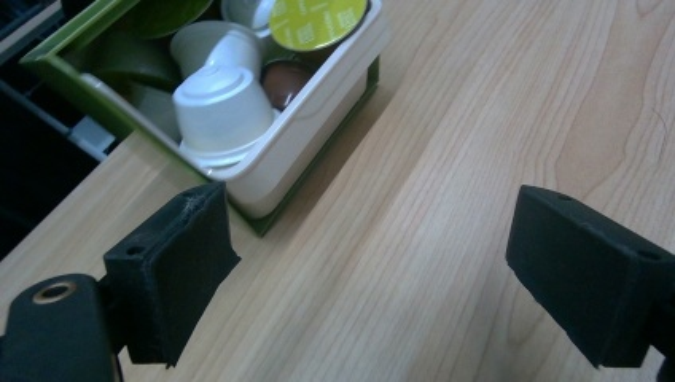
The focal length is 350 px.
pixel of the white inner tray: (314, 120)
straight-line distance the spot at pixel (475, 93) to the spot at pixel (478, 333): 13.8 cm
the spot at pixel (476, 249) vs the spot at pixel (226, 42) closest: the spot at pixel (476, 249)
